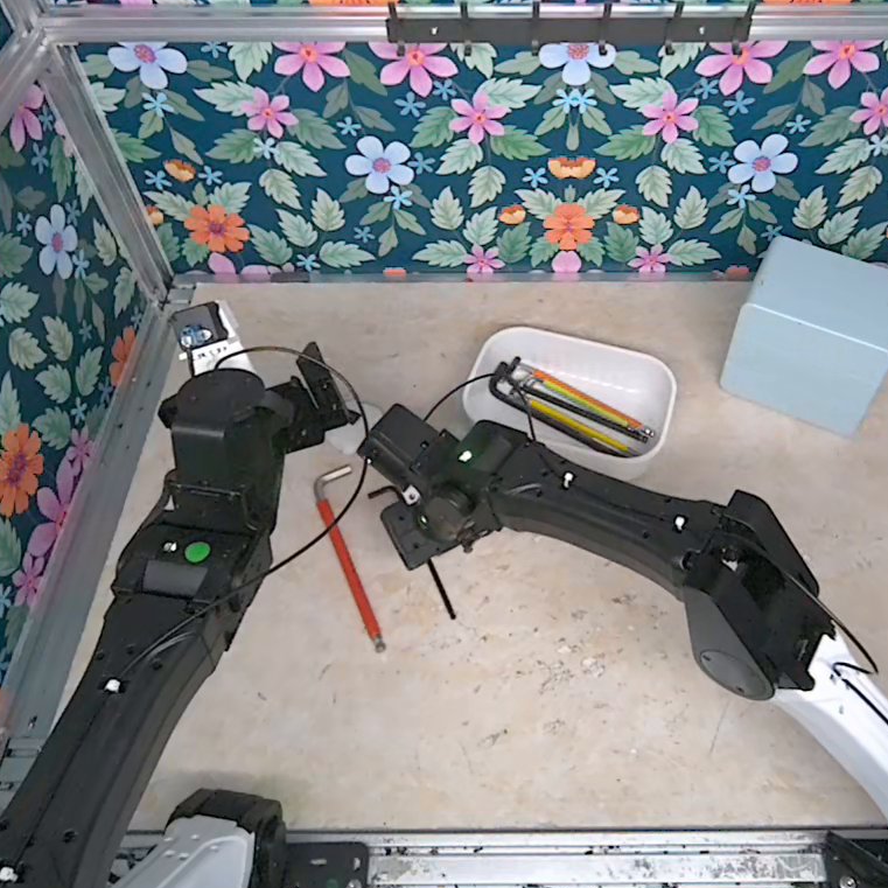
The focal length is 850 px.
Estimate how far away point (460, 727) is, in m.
0.848
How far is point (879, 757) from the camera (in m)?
0.631
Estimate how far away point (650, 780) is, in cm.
81.8
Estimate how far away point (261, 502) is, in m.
0.605
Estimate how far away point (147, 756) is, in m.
0.477
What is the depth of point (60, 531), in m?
1.031
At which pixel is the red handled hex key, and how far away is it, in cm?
(323, 507), 99.4 cm
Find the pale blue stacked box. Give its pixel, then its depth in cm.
(820, 336), 94.9 cm
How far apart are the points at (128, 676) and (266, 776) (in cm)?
40.3
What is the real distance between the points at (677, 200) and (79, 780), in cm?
95.2
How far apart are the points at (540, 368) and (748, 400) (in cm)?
26.9
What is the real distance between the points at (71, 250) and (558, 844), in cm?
87.4
